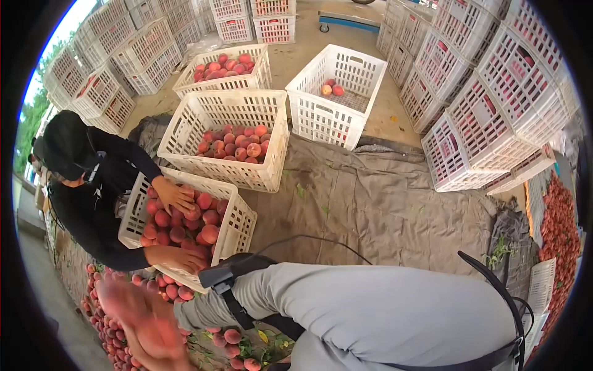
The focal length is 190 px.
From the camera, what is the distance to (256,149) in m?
0.792

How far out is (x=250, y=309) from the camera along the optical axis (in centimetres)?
24.6

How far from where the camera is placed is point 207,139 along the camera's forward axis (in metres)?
0.906

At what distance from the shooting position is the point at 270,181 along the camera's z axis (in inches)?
28.99

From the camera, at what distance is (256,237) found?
31.23 inches

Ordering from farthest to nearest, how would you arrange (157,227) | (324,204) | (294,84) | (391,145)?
(391,145), (324,204), (294,84), (157,227)

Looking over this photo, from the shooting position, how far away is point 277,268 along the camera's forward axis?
271 mm

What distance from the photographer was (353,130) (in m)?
0.748

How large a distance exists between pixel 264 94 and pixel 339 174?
0.492 metres

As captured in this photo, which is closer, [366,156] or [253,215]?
[253,215]

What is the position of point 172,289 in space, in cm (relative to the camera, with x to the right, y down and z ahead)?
(-59.2, 48.1, 61.5)

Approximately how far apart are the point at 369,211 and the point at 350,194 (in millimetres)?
121

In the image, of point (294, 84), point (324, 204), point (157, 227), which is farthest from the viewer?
point (324, 204)

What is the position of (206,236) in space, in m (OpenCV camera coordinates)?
(-0.347, 0.191, 0.607)

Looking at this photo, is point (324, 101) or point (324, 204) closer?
point (324, 101)

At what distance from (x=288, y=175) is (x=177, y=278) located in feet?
2.125

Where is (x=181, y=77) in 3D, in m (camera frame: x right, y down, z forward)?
(-0.696, -0.611, 0.800)

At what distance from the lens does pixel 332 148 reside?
89.6 cm

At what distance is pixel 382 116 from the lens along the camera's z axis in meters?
1.044

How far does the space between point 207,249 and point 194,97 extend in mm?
681

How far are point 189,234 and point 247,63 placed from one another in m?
0.955

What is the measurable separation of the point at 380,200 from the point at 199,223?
81.3cm

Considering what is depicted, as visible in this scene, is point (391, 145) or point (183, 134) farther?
point (391, 145)
